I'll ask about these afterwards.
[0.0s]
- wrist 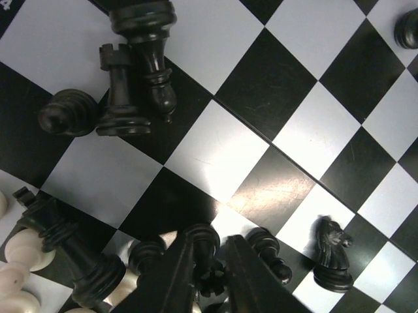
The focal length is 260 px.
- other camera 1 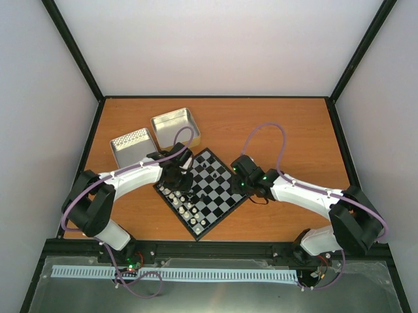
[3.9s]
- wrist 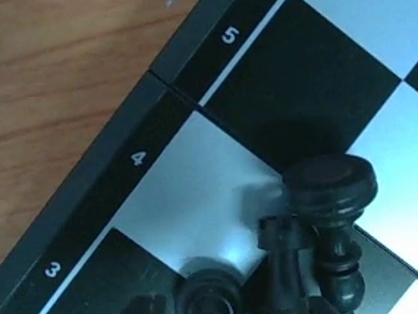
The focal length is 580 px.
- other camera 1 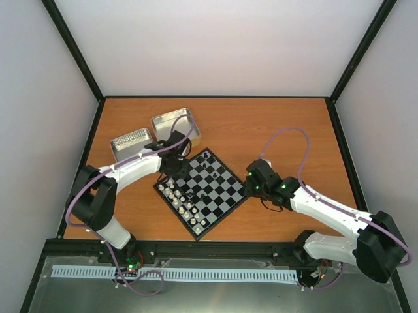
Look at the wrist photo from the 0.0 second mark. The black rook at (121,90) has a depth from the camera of 79 mm.
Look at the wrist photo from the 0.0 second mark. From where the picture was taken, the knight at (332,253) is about 119 mm away.
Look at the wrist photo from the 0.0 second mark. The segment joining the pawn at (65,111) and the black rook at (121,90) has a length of 17 mm.
